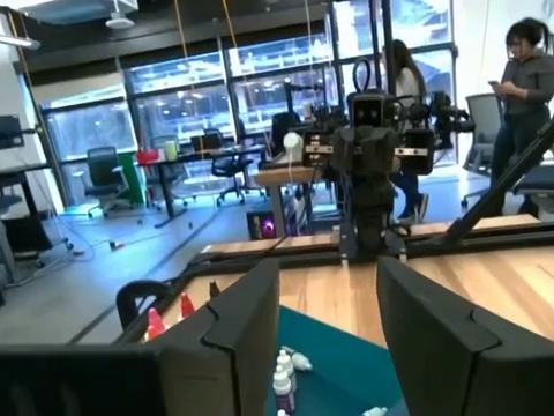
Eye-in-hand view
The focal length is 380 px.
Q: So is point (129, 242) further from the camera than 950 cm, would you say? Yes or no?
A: no
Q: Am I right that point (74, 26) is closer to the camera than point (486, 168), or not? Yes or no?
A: no
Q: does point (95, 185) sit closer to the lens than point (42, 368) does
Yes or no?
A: no
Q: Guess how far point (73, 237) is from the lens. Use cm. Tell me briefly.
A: Around 440 cm.
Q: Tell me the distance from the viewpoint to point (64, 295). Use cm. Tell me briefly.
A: 294 cm, roughly.
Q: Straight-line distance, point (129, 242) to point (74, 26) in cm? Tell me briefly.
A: ~276 cm
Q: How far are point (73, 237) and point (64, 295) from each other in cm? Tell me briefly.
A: 166 cm
